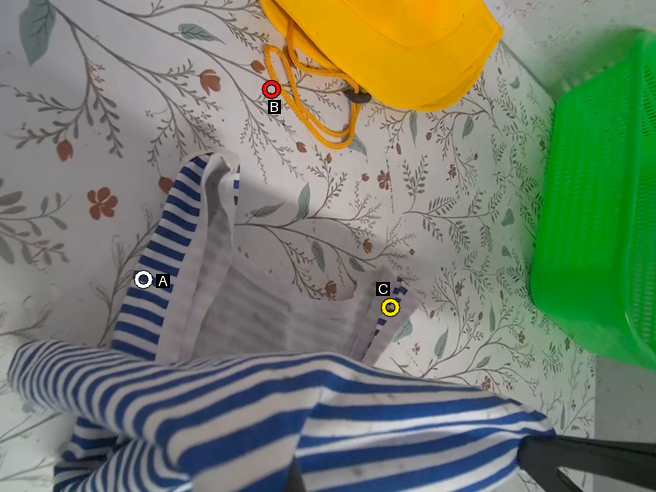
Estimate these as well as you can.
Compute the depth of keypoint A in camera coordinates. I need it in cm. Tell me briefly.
The depth is 18.0 cm.
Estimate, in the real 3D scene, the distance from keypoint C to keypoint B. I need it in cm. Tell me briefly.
It's about 17.6 cm.
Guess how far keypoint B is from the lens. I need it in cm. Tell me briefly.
Looks like 25.9 cm.
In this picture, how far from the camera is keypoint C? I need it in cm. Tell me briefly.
Approximately 29.6 cm.
